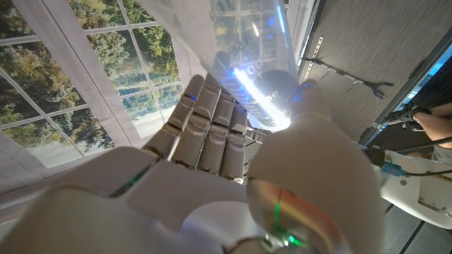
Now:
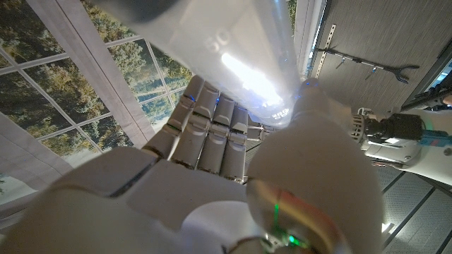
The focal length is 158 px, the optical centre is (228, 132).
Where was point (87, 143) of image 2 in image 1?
[58, 135]
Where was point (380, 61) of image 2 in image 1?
[360, 75]
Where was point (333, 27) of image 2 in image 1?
[321, 39]
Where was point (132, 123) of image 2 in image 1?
[111, 118]
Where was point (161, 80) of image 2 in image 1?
[145, 74]
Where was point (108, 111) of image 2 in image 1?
[84, 102]
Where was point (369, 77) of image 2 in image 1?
[350, 90]
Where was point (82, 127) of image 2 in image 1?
[52, 117]
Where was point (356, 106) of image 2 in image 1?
[336, 117]
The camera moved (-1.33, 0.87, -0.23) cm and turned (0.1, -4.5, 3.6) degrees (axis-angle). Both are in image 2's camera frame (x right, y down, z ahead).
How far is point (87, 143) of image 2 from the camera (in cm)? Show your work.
Match in image 1: (58, 135)
Lens distortion: small
Corrected for the turn = (58, 135) rotated by (-0.1, 4.5, -3.6) degrees = (83, 145)
Shift in x = 83 − 87 = -4 px, too small to triangulate
Estimated depth ≈ 60.6 cm
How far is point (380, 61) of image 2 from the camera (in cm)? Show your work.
Match in image 1: (360, 75)
Lens distortion: small, but non-square pixels can throw off triangulation
Estimated depth ≈ 138.8 cm
